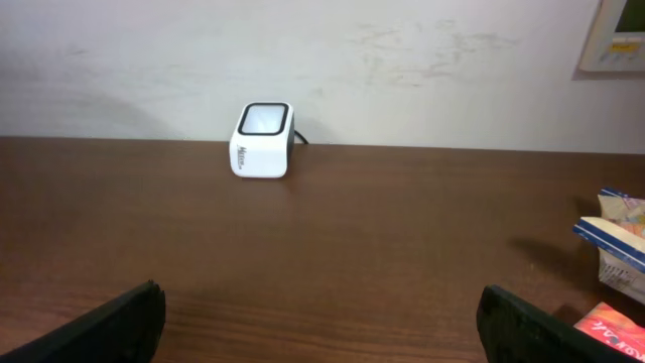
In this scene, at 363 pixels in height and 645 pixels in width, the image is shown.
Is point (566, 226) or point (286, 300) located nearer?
point (286, 300)

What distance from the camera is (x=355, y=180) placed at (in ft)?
1.661

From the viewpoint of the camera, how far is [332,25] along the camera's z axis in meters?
0.544

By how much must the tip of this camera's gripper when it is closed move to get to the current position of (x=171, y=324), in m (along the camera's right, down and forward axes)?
(-0.131, 0.093, 0.194)

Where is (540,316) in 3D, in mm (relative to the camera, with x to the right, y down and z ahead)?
(49, 30, 72)

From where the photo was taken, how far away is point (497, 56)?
53.5 centimetres

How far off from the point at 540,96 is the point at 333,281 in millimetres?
496

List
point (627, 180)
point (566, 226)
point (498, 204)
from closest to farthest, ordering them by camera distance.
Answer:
point (566, 226) < point (498, 204) < point (627, 180)

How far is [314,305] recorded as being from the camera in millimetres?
304

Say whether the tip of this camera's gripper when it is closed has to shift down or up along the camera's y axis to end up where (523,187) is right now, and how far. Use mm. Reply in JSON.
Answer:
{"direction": "up", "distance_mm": 25}

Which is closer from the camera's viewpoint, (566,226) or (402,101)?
(566,226)

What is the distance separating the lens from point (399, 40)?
543mm

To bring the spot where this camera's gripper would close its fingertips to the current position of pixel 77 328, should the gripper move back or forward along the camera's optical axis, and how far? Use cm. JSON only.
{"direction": "back", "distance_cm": 2.9}

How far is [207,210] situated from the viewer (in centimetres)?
44.6

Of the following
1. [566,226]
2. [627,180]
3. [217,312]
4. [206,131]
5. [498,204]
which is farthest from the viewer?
[206,131]

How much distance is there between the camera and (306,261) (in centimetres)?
35.4

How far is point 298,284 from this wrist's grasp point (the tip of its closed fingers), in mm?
241

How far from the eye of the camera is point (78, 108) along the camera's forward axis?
2.190 feet

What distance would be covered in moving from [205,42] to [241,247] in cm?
39.8

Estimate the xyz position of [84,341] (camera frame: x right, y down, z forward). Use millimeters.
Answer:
(-47, 32, 64)

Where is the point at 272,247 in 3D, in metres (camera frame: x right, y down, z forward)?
(-0.054, 0.077, 0.375)

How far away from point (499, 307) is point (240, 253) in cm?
31.9

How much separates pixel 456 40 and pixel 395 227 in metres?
0.339

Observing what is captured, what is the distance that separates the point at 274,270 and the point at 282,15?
1.387 ft

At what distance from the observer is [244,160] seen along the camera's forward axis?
50.6 centimetres

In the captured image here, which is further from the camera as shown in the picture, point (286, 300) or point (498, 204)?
point (498, 204)

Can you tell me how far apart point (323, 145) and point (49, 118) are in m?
0.584
